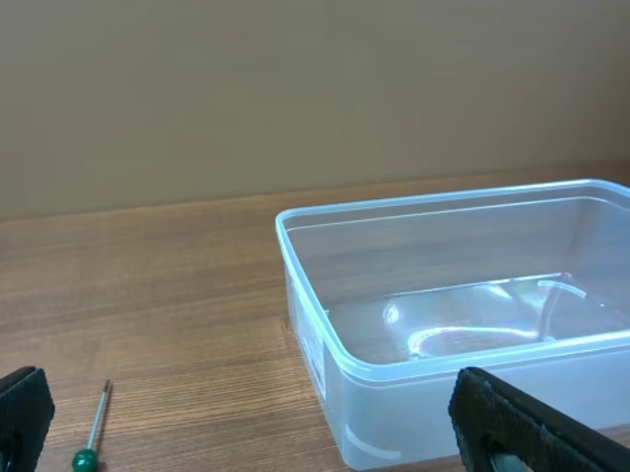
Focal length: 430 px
| the container at 508,279 forward offset from the fingertips along the gripper's pointing direction | 272 mm |
| sideways move to the container at 508,279 | right 241 mm |
